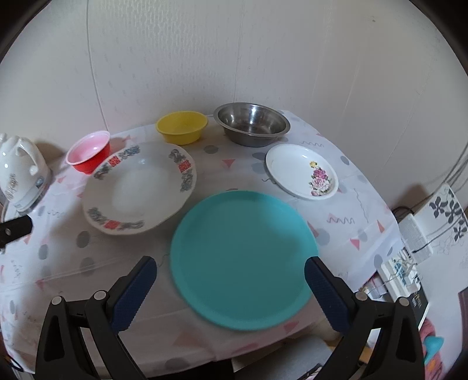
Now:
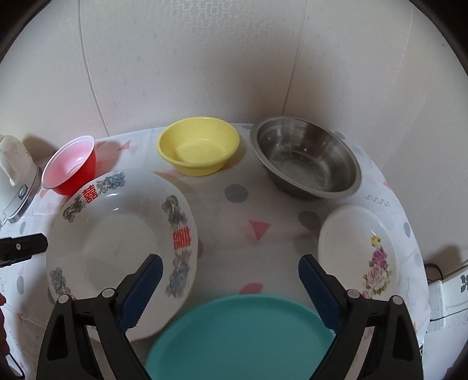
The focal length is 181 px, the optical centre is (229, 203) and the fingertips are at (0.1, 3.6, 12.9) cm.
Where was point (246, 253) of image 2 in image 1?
[223, 174]
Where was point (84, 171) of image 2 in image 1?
[103, 153]
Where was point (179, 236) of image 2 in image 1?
[183, 165]
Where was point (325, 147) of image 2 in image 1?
[263, 117]
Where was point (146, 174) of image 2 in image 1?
[154, 143]
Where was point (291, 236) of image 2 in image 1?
[249, 164]
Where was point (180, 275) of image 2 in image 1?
[188, 180]
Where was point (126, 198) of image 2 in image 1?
[142, 158]
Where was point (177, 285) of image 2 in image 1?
[187, 185]
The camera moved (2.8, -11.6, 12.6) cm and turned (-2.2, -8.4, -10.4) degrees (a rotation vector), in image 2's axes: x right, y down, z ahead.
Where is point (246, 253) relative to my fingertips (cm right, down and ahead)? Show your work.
Same point in image 1: (223, 174)
Lens distortion: small
Corrected for the turn = (223, 174) rotated by (2.2, 8.4, 10.4) degrees = (256, 168)
Disparity in y = 168 − 253 = -85 px
Pixels from centre = 168 − 203 = -35 px
Depth = (focal length × move down − pixels from centre × move ahead) ÷ disparity = (181 × (-11.6) − (-35) × 12.6) ÷ (-85) = (-2099.6 − (-441)) ÷ (-85) = -1658.6 ÷ (-85) = 19.5 cm
Right of the camera ≈ 1.9 cm
Down from the camera ≈ 5.7 cm
Offset = (right, down, depth) − fingertips = (1.9, 5.7, 19.5) − (0.1, 3.6, 12.9) = (1.8, 2.1, 6.6) cm
Between the fingers? no
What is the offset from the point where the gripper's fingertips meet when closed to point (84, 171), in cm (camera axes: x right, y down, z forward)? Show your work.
Same point in image 1: (103, 153)
Lens distortion: too large to triangulate
Depth by eye ≈ 20.9 cm
Right of the camera ≈ -22.3 cm
Down from the camera ≈ -4.8 cm
Offset = (right, down, depth) − fingertips = (-22.3, -4.8, 20.9) − (0.1, 3.6, 12.9) = (-22.4, -8.4, 8.0) cm
Between the fingers? no
